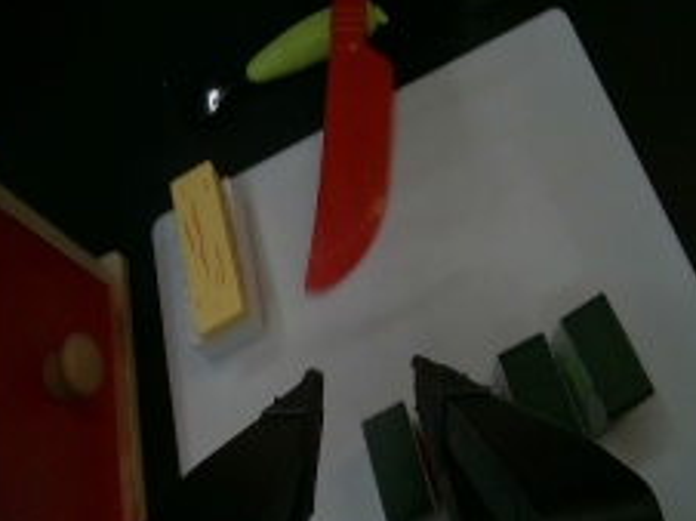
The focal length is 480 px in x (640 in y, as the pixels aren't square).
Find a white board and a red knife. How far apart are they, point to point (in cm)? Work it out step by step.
White board: at (552, 195), depth: about 27.4 cm
Red knife: at (352, 134), depth: about 30.9 cm
Difference across the image: about 12.0 cm
Depth difference = 30.9 - 27.4 = 3.5 cm
Total distance = sqrt(difference across the image^2 + depth difference^2) = sqrt(12.0^2 + 3.5^2) = 12.5 cm
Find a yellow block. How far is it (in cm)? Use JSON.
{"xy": [207, 251], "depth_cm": 27.8}
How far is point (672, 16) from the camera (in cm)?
28.7
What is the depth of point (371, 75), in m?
0.317
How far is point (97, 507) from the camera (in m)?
0.252
